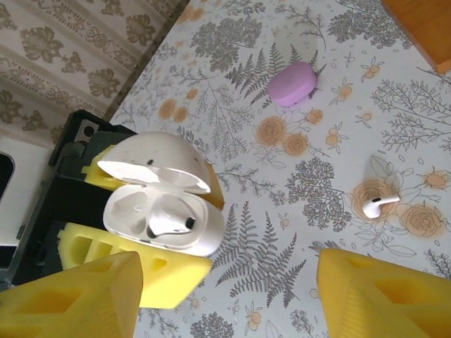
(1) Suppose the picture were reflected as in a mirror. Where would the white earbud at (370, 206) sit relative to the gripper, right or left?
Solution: left
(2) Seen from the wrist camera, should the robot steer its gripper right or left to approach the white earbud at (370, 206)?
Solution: right
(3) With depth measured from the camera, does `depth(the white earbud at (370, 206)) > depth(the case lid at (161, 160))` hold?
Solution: yes
